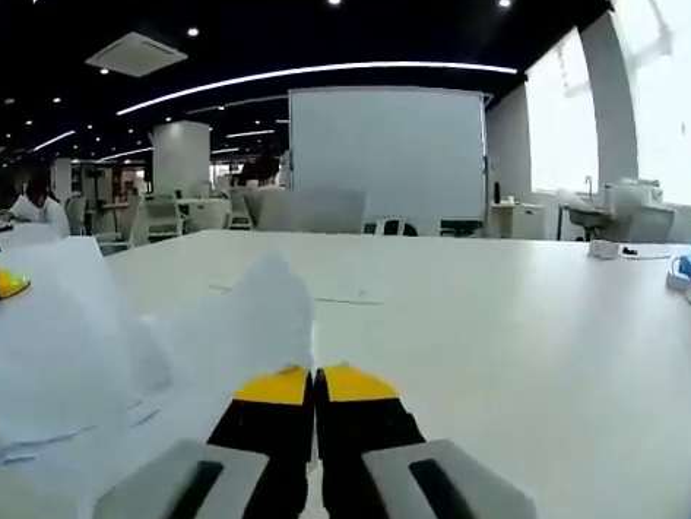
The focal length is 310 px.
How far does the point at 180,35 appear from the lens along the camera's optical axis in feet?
7.899

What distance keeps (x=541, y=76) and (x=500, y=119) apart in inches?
69.83

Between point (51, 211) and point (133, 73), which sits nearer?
point (51, 211)

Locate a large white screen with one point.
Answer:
[387,154]

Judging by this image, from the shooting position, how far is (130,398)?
0.647 feet

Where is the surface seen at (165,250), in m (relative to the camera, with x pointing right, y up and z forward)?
(-0.512, 0.016, 0.776)

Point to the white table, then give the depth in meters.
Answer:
(533, 373), 0.255 meters

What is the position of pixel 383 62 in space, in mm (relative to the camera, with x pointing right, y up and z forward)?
(574, 2622, 3506)

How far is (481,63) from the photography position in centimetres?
336.0

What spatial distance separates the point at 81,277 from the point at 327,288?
38.0 centimetres

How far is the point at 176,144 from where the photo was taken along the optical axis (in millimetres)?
4468

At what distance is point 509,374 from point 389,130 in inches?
46.66

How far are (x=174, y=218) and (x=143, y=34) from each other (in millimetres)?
2139

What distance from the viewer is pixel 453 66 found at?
3501mm

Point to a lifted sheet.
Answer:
(249, 322)

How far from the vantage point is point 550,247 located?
0.821m

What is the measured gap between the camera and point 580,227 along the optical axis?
230.8cm

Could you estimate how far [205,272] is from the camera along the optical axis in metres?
0.593

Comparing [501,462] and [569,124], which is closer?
[501,462]

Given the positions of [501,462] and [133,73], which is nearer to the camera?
[501,462]
